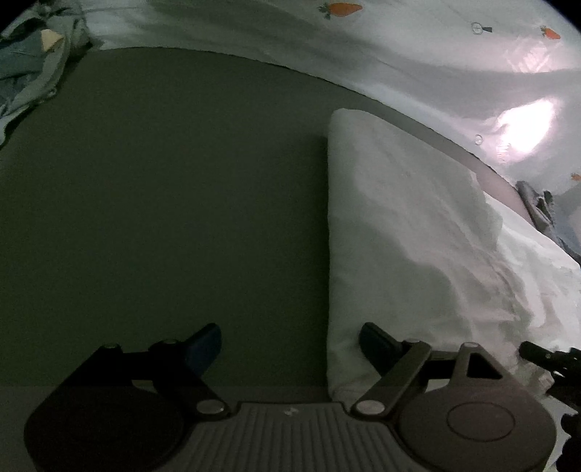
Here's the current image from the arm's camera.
Could you estimate how far the point at column 340, row 90 is from the camera?

0.393 meters

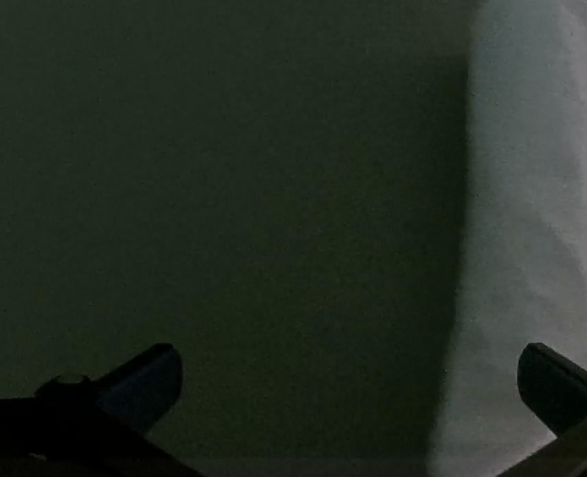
Could you estimate how far the point at column 59, row 363 is from the camera?

0.212 meters

